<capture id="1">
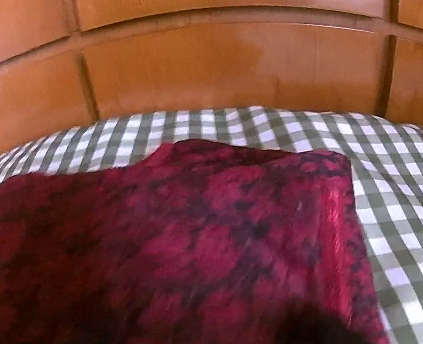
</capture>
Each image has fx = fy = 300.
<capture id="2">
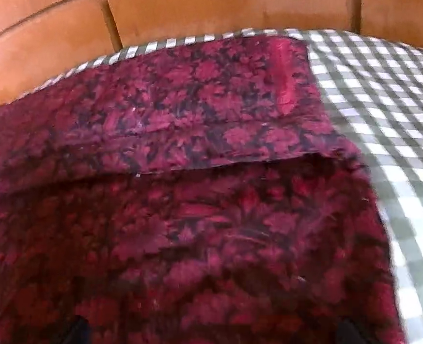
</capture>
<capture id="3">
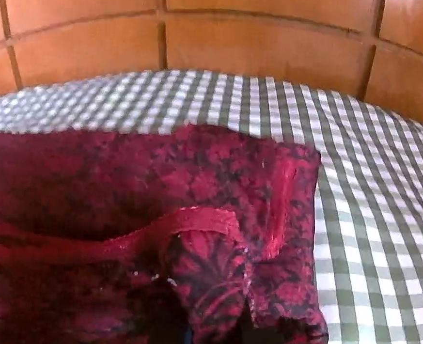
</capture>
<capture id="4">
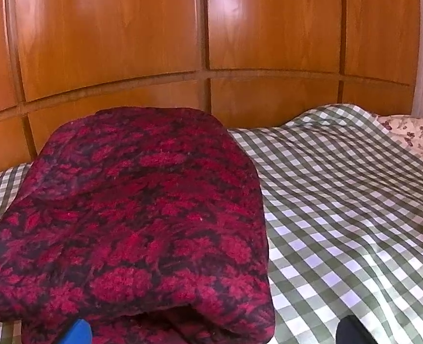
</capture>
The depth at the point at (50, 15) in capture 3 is 55.1 centimeters.
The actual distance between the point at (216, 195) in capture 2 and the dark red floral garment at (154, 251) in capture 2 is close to 4.8 centimeters.
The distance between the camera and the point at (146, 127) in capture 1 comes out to 36.5 centimeters.
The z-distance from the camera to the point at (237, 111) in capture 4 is 72.0 centimeters.
